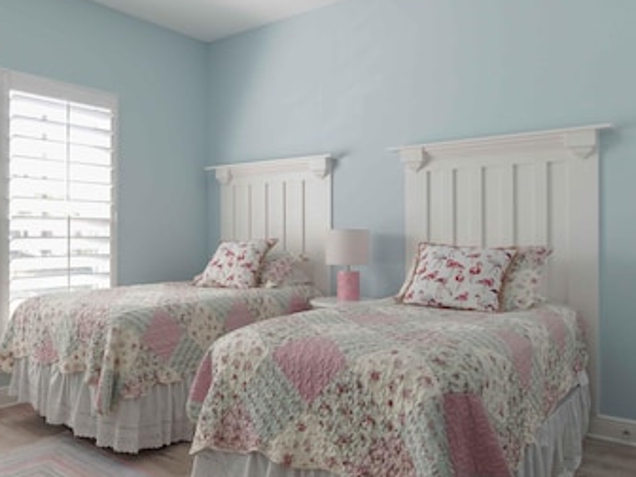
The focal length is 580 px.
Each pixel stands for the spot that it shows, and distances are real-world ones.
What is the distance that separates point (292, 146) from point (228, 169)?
0.62 m

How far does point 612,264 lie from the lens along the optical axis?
339 cm

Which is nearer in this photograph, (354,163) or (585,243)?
(585,243)

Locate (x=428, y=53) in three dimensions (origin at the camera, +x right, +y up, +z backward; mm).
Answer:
(697, 1206, -3931)

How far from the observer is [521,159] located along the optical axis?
3578 mm

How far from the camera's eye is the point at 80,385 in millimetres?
2889

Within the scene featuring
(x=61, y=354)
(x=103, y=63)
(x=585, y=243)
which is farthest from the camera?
(x=103, y=63)

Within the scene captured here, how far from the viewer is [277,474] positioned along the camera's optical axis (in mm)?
2038

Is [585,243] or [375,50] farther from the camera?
[375,50]

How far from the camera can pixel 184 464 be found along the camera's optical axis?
2.73 metres

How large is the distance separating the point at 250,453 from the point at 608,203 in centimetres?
240

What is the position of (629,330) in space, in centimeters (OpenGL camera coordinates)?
(158, -48, -335)

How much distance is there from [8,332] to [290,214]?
220 centimetres

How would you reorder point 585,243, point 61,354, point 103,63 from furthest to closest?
point 103,63, point 585,243, point 61,354

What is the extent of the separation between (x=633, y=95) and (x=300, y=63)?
7.12ft

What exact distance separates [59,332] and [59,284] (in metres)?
0.86

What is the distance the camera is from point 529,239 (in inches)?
140

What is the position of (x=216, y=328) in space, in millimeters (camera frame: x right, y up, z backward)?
(-587, -517, -3261)

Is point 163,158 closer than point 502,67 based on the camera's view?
No

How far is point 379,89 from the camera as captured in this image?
4108 millimetres

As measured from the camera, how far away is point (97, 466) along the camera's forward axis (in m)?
2.63

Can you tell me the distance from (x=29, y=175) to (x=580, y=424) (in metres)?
3.41

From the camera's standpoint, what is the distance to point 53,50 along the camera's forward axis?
3697mm
